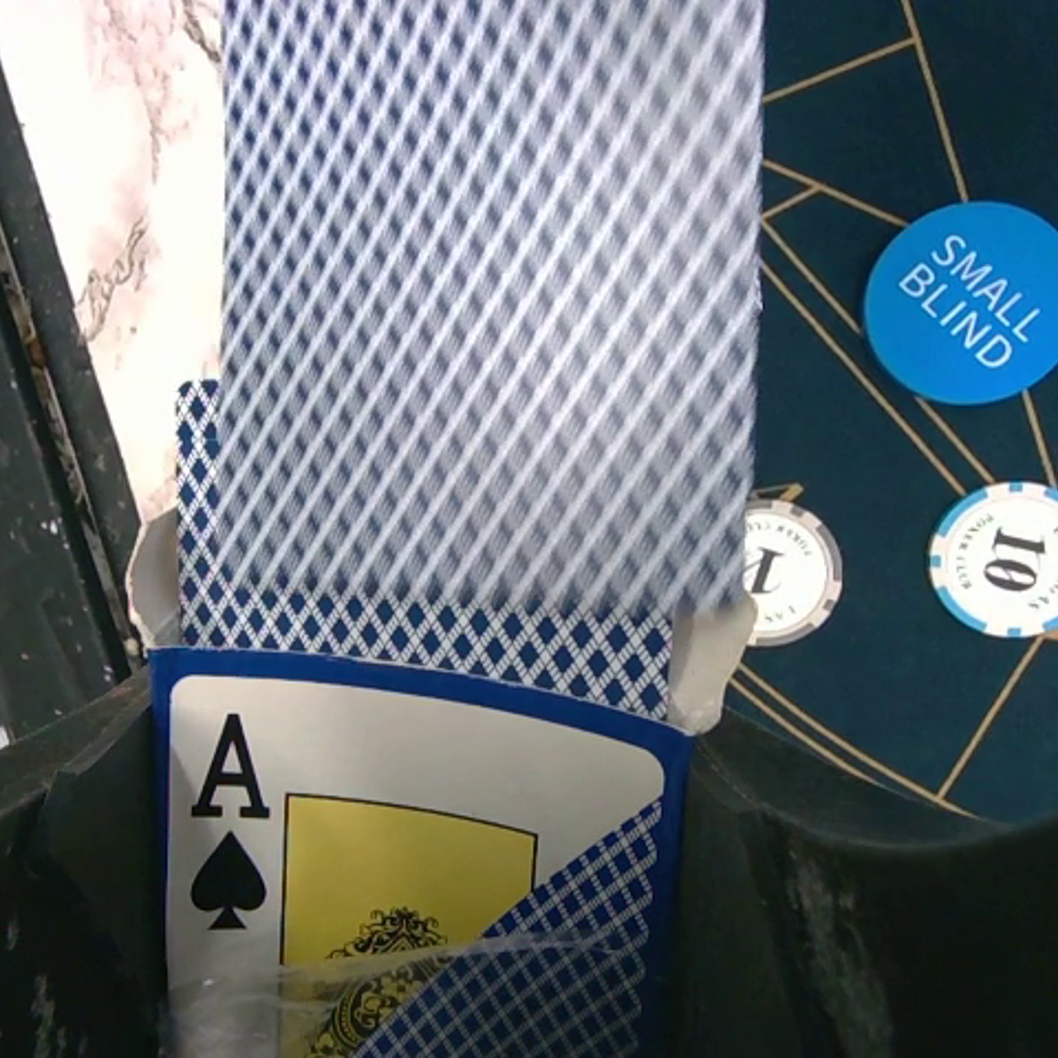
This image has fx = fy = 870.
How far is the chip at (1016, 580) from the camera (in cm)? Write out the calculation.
True size ≈ 4.0 cm
Opposite edges: (1016, 483), (1016, 638)
Apparent size = 638 − 483 = 155 px
Depth = focal length × true size ÷ apparent size = 870 × 4.0 ÷ 155 = 22.5 cm
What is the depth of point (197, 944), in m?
0.105
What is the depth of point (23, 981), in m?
0.074
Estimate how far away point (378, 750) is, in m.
0.101
